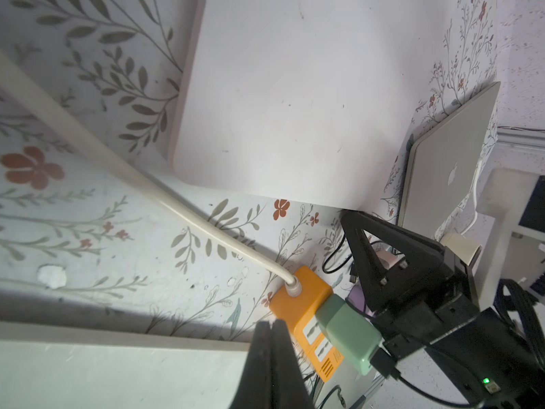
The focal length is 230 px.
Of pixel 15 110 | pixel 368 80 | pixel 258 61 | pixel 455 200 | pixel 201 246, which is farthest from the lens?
pixel 455 200

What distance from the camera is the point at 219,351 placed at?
0.16m

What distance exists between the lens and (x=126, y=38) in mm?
80

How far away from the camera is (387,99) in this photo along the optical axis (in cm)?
17.2

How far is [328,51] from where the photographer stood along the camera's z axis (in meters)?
0.12

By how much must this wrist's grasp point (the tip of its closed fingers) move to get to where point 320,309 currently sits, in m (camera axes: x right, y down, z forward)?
(0.037, 0.028, 0.085)

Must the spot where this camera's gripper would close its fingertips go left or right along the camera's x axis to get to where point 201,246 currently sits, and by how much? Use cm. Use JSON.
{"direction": "left", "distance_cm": 4.1}

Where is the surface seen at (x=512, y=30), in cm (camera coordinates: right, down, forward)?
(37.0, -24.9, 34.4)

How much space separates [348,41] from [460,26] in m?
0.20

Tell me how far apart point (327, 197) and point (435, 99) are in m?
0.19

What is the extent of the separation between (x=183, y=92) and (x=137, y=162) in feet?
0.11

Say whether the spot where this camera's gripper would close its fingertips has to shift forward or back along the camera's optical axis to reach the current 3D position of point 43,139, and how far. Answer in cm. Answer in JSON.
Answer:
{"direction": "back", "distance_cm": 1.9}

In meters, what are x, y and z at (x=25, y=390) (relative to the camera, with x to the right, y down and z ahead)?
(-0.098, 0.069, 0.091)

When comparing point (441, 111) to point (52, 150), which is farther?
point (441, 111)

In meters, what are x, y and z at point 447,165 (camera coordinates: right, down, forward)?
(0.256, -0.054, 0.330)

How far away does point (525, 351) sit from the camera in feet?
0.48

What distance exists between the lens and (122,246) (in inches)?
4.03

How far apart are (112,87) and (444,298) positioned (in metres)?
0.21

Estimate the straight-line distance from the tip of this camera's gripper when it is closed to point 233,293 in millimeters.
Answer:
69

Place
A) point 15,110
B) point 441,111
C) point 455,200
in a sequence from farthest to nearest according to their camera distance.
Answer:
1. point 455,200
2. point 441,111
3. point 15,110

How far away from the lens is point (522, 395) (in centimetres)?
14.0

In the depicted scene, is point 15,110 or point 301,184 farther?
point 301,184

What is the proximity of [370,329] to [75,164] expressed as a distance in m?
0.19

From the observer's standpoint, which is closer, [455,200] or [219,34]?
[219,34]

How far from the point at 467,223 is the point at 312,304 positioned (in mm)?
711

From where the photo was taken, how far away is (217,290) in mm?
148

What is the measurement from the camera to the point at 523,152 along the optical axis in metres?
0.61
